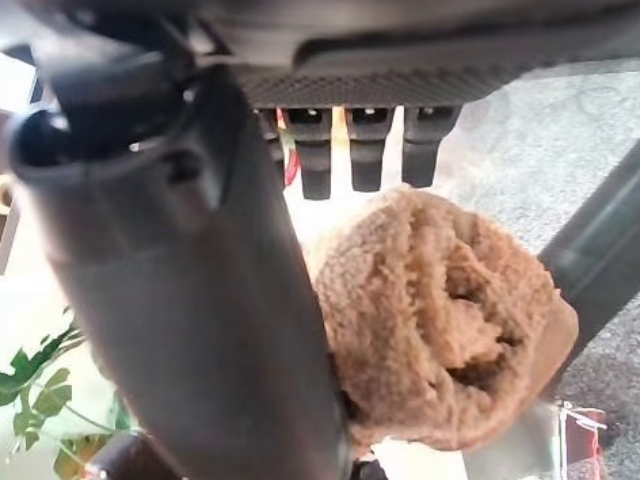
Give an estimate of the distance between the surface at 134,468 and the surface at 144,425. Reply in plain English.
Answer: Straight line: 12.1 centimetres.
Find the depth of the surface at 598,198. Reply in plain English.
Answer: Roughly 27.9 centimetres from the viewpoint.
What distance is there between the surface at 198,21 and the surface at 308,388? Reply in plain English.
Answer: approx 7.1 centimetres
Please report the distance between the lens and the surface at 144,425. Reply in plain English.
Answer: Roughly 8.4 centimetres from the viewpoint.
